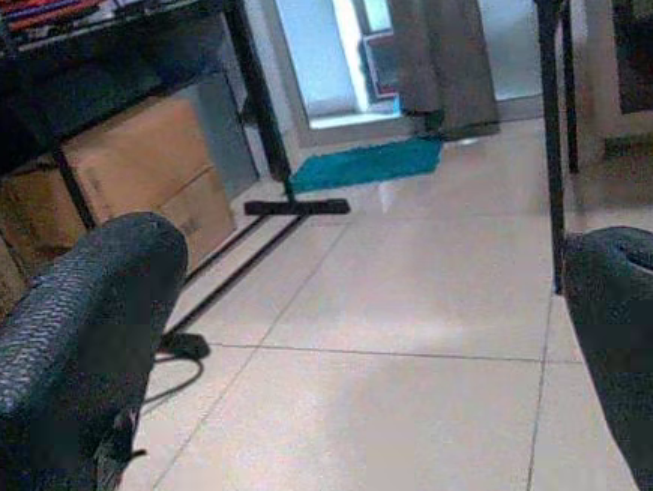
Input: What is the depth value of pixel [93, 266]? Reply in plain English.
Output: Somewhere near 0.071 m.
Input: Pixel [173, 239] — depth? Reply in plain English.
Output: Depth: 0.088 m.
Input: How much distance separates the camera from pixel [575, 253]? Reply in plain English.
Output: The camera is 0.087 m from pixel [575, 253].
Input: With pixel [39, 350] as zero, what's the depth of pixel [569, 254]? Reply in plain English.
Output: Depth difference is 0.025 m.
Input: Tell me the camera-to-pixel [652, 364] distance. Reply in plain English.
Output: It's roughly 0.074 m from the lens.
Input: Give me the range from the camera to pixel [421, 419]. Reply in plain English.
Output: Roughly 0.909 m.
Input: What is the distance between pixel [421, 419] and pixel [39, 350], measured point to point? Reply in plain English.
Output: I get 0.896 m.
